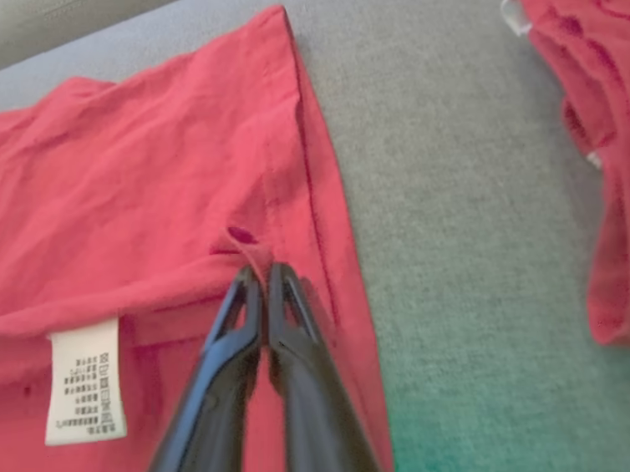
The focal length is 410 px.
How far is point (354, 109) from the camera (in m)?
0.17
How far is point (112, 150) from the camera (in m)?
0.19
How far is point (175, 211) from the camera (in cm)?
16.5
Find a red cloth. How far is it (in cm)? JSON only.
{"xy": [52, 220], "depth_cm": 18.0}
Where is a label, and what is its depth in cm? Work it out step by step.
Position in the image: (85, 418)
Edges: (78, 329), (86, 442)
Size in pixels = √((86 − 78)² + (442 − 329)²) = 113 px
Physical size ≈ 3.1 cm
Depth = focal length × physical size / size in pixels = 410 × 3.1 / 113 = 11.2 cm
